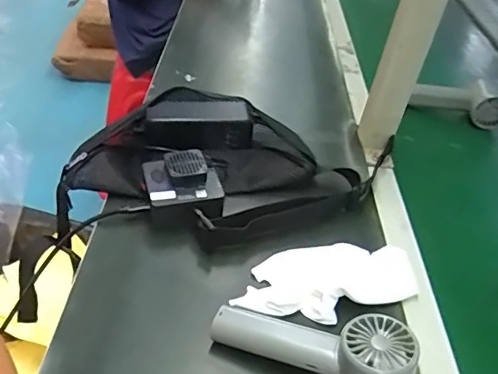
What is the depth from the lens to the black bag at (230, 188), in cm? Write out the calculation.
Edges: (61, 169), (361, 196)
Actual size across the line of sight ≈ 34.3 cm
Size in pixels = sqrt((361 - 61)^2 + (196 - 169)^2) = 301 px
Focal length ≈ 500 px
Depth = focal length * actual size / size in pixels = 500 * 34.3 / 301 = 57.0 cm
